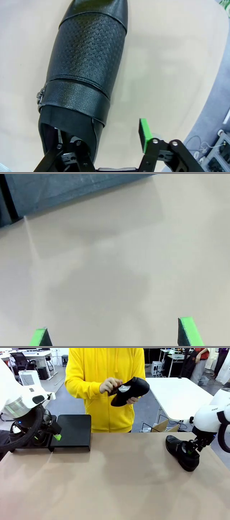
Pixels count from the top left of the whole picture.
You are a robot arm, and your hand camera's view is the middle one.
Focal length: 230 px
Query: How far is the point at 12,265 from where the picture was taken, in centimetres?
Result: 36.4cm or so.
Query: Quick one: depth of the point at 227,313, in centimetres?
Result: The point at 227,313 sits about 39.5cm away.
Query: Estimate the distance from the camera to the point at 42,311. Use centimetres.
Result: 37.0cm.
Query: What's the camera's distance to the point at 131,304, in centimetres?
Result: Maybe 38.1cm.
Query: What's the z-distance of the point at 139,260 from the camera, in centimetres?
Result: 37.9cm or so.
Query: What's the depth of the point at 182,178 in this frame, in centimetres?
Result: Roughly 38.1cm.
